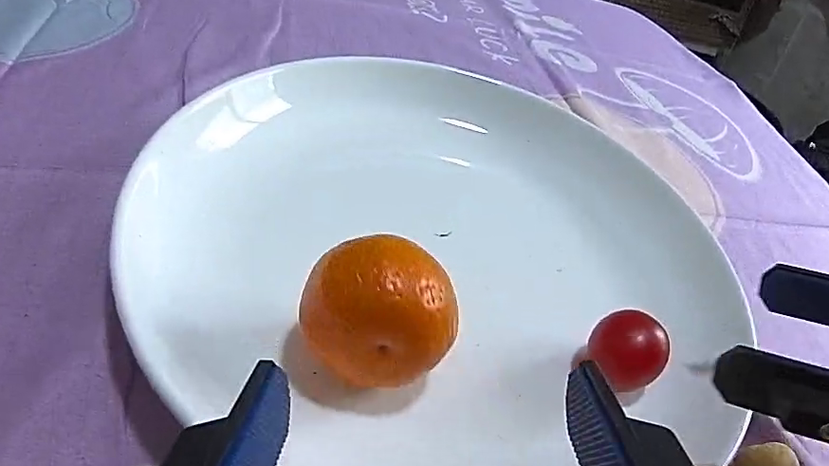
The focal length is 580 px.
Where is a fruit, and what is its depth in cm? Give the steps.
Location: (377, 303)
Endpoints: (323, 255), (433, 366)
Apparent size = √((433 − 323)² + (366 − 255)²) = 156 px
True size ≈ 4.7 cm
Distance = focal length × true size ÷ apparent size = 580 × 4.7 ÷ 156 = 17.5 cm
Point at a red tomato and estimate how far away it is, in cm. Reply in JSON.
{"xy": [629, 345], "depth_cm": 19.2}
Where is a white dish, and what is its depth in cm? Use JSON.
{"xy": [550, 230], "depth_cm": 28.0}
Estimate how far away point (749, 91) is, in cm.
158.7
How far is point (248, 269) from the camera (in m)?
0.211
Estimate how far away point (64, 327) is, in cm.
17.6
